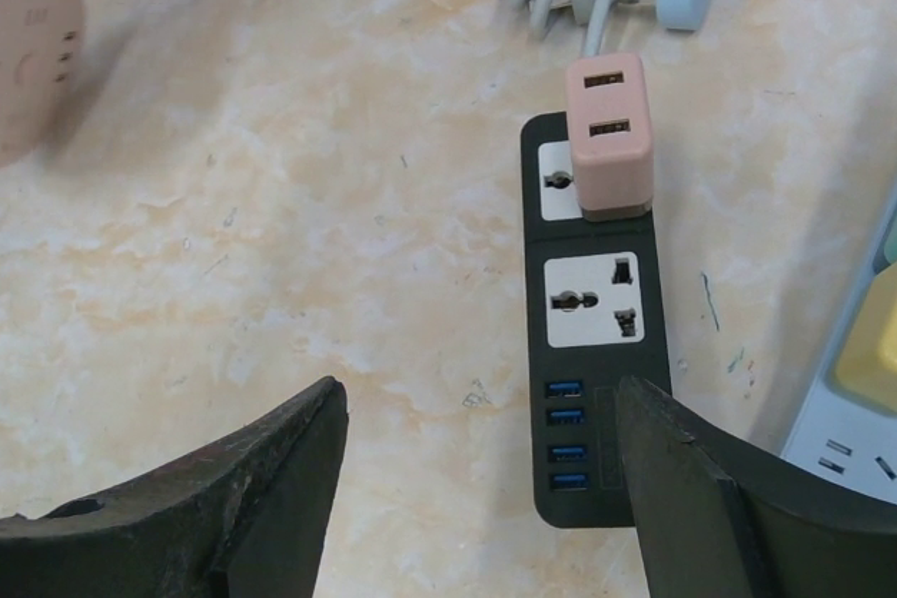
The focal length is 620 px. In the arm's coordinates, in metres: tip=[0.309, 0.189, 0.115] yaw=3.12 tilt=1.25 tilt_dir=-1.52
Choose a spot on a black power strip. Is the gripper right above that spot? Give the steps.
Black power strip: pixel (575, 372)
Where the gripper would land: (529, 436)
Error right in the image: about 0.017 m
Error up in the image: about 0.021 m
Image right, in the arm's axes = (cos(yaw), sin(yaw)) = (cos(3.12), sin(3.12)) = (-1.000, 0.022)
Image up, in the arm's axes = (-sin(yaw), cos(yaw)) = (-0.022, -1.000)
Move = error right * image right + error up * image up = 0.017 * (-1.000, 0.022) + 0.021 * (-0.022, -1.000) = (-0.017, -0.021) m
New position = tip + move = (0.309, 0.189) + (-0.017, -0.021) = (0.292, 0.168) m
Distance to move = sqrt((-0.017)^2 + (-0.021)^2) = 0.027 m
Lined up (within 0.02 m)? 0.027 >= 0.02, so no
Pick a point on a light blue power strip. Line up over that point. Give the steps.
Light blue power strip: pixel (879, 451)
Where the gripper would land: (529, 436)
Error right in the image: about 0.110 m
Error up in the image: about -0.008 m
Image right, in the arm's axes = (cos(yaw), sin(yaw)) = (cos(3.12), sin(3.12)) = (-1.000, 0.022)
Image up, in the arm's axes = (-sin(yaw), cos(yaw)) = (-0.022, -1.000)
Move = error right * image right + error up * image up = 0.110 * (-1.000, 0.022) + (-0.008) * (-0.022, -1.000) = (-0.110, 0.010) m
New position = tip + move = (0.309, 0.189) + (-0.110, 0.010) = (0.199, 0.199) m
Distance to move = sqrt((-0.110)^2 + 0.010^2) = 0.110 m
Lined up already (within 0.02 m)? 0.110 >= 0.02, so no
